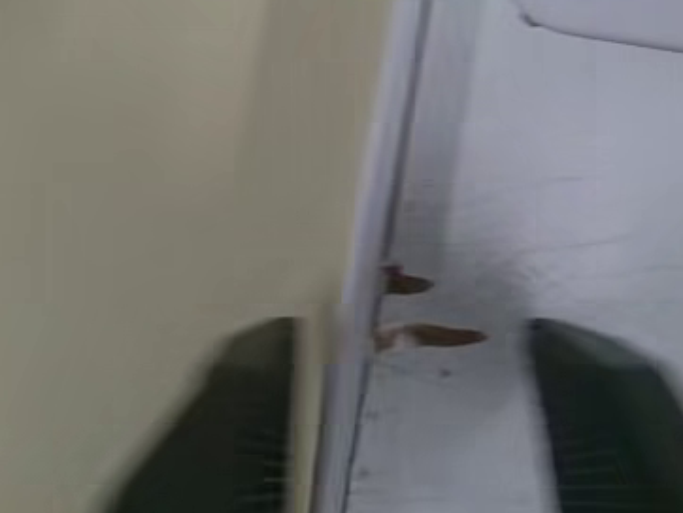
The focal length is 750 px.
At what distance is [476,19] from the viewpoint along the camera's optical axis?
4.50 inches

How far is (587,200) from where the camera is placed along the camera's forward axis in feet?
0.36

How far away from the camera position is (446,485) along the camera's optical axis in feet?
0.34

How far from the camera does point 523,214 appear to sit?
109 millimetres

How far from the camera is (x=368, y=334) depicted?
107 mm

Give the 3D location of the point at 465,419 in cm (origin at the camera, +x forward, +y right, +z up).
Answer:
(10.6, 1.8, -2.3)

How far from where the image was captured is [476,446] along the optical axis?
0.345 feet

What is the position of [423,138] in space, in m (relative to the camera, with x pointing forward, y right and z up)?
(0.113, 0.012, 0.018)

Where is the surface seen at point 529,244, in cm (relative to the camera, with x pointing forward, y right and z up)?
(10.8, 2.7, 0.2)

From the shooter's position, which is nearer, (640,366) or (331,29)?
(640,366)

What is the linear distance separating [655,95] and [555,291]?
3.4cm

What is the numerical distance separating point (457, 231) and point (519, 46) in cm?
3.1

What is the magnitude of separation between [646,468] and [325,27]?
80mm

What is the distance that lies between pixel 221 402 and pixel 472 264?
0.154 ft

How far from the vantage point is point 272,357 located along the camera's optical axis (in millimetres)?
85

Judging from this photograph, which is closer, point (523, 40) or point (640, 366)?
point (640, 366)

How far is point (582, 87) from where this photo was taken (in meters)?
0.11

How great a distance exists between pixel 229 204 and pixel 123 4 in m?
0.04

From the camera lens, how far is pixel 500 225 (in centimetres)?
10.9
